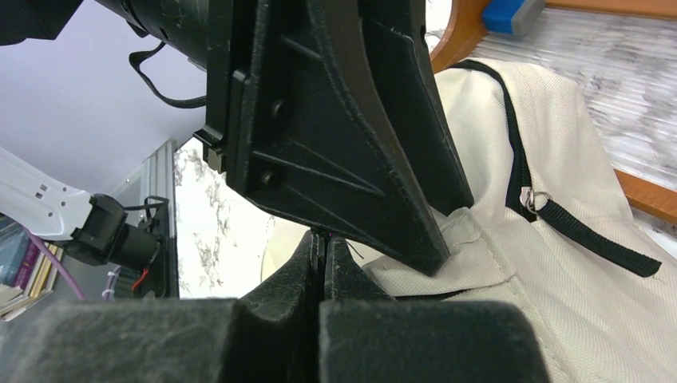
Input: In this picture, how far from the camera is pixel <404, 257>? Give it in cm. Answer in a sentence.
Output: From where the picture was taken, pixel <404, 257> is about 12.9 cm away.
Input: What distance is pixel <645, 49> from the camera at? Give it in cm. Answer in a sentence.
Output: As far as I can tell, pixel <645, 49> is 30.5 cm from the camera.
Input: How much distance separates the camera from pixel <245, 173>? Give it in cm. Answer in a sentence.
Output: The distance between the camera and pixel <245, 173> comes out to 12.4 cm.
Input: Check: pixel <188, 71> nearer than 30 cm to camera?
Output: no
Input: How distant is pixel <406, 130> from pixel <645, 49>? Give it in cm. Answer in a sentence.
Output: Measured point to point, pixel <645, 49> and pixel <406, 130> are 31.1 cm apart.
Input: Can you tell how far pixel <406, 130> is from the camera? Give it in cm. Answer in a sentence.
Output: In this image, the depth of pixel <406, 130> is roughly 14.2 cm.
